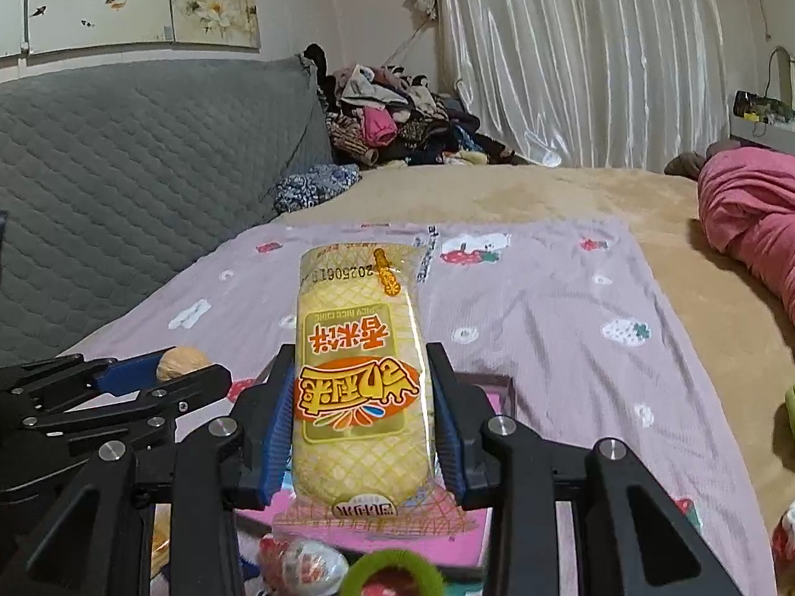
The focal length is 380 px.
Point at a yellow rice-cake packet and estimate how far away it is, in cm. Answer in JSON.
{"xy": [362, 433], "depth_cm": 9.0}
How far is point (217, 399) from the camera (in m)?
0.177
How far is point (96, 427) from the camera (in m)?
0.108
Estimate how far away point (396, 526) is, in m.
0.088
